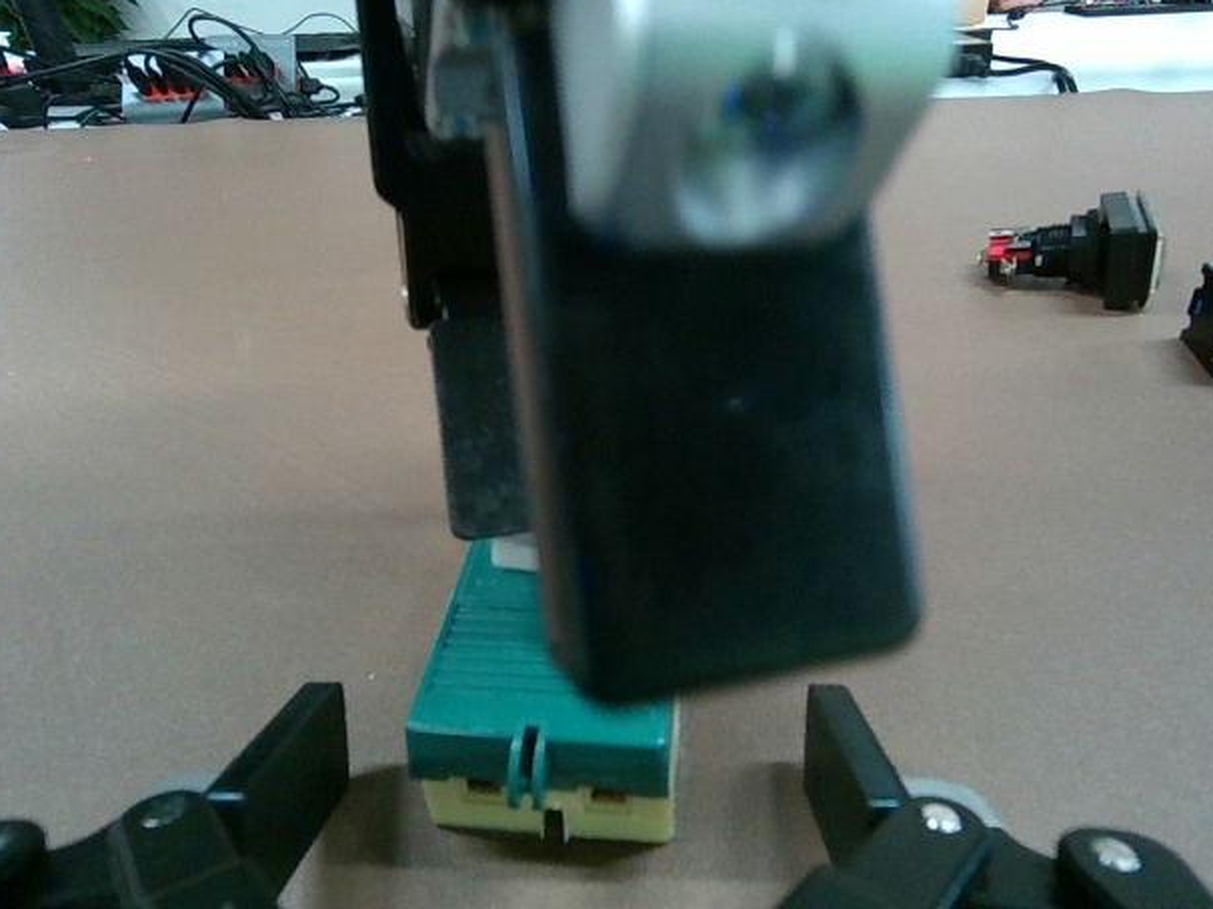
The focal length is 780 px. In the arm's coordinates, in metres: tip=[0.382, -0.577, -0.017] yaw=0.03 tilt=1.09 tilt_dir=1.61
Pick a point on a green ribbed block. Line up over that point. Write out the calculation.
Green ribbed block: at (517, 649)
Where the gripper would land: (574, 730)
Offset right in the image: about -0.007 m
Offset up in the image: about -0.010 m (measured parallel to the ground, though from here the point appears above the landing spot)
Image right, in the arm's axes = (cos(yaw), sin(yaw)) = (cos(0.03), sin(0.03)) = (1.000, 0.030)
Image up, in the arm's axes = (-sin(yaw), cos(yaw)) = (-0.030, 1.000)
Move = offset right * image right + offset up * image up = -0.007 * (1.000, 0.030) + (-0.010) * (-0.030, 1.000) = (-0.007, -0.010) m
Goal = tip + move = (0.382, -0.577) + (-0.007, -0.010) = (0.375, -0.587) m
Length of the move = sqrt((-0.007)^2 + (-0.010)^2) = 0.012 m
Already lined up (within 0.02 m)? 0.012 < 0.02, so yes
